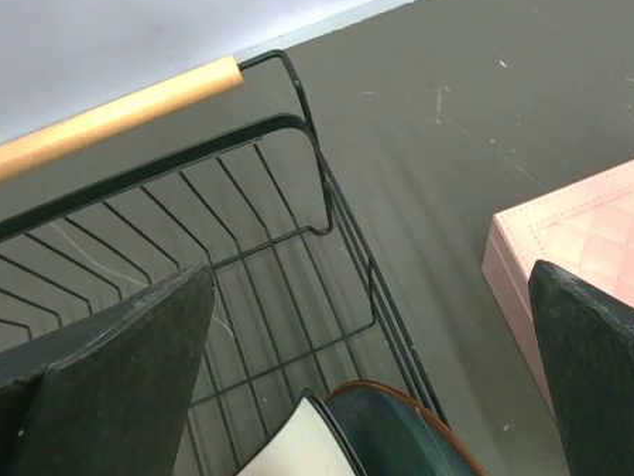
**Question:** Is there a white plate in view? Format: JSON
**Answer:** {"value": true}

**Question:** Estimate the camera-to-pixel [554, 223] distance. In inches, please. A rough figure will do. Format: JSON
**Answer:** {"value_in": 13}

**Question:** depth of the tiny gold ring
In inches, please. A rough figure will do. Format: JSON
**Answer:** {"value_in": null}

